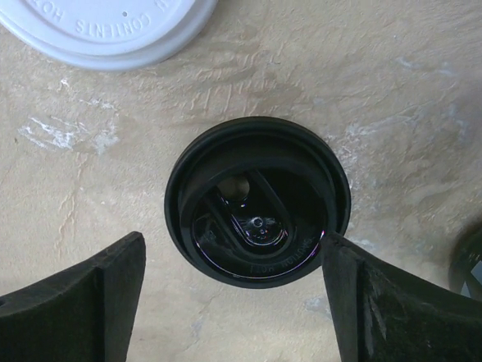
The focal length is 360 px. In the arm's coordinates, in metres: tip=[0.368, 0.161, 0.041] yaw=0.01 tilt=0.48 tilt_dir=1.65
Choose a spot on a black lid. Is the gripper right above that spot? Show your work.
Black lid: at (257, 196)
Spot straight below the gripper: (234, 224)
Gap right in the picture ≈ 0.010 m
Gap up in the picture ≈ 0.013 m
Picture right, in the arm's axes = (cos(yaw), sin(yaw)) = (cos(0.01), sin(0.01)) = (1.000, 0.010)
Picture up, in the arm's axes = (-sin(yaw), cos(yaw)) = (-0.010, 1.000)
Move = gap right * picture right + gap up * picture up = 0.010 * (1.000, 0.010) + 0.013 * (-0.010, 1.000) = (0.010, 0.013) m
Target = tip + move = (0.368, 0.161) + (0.010, 0.013) = (0.378, 0.174) m
Distance to move = sqrt(0.010^2 + 0.013^2) = 0.016 m
Lined up (within 0.02 m)? 0.016 < 0.02, so yes
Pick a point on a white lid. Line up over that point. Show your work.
White lid: at (101, 34)
Spot straight below the gripper: (234, 224)
Gap right in the picture ≈ -0.043 m
Gap up in the picture ≈ 0.077 m
Picture right, in the arm's axes = (cos(yaw), sin(yaw)) = (cos(0.01), sin(0.01)) = (1.000, 0.010)
Picture up, in the arm's axes = (-sin(yaw), cos(yaw)) = (-0.010, 1.000)
Move = gap right * picture right + gap up * picture up = -0.043 * (1.000, 0.010) + 0.077 * (-0.010, 1.000) = (-0.044, 0.077) m
Target = tip + move = (0.368, 0.161) + (-0.044, 0.077) = (0.324, 0.238) m
Distance to move = sqrt((-0.044)^2 + 0.077^2) = 0.089 m
Lined up before moving (within 0.02 m)? 0.089 >= 0.02, so no
